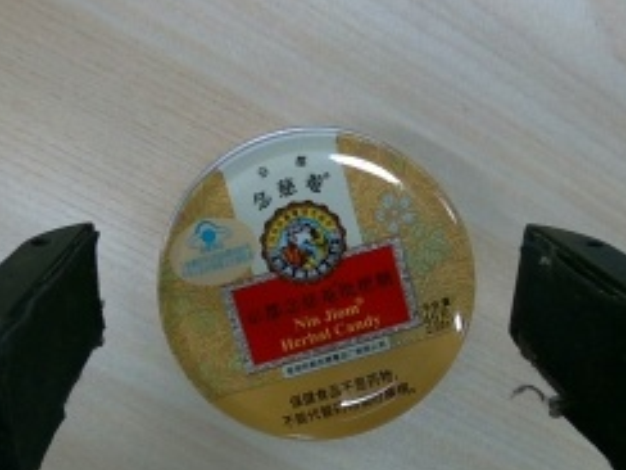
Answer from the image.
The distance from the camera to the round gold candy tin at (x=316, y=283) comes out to 5 in.
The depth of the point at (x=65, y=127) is 5 in.
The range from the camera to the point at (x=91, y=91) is 5 in.
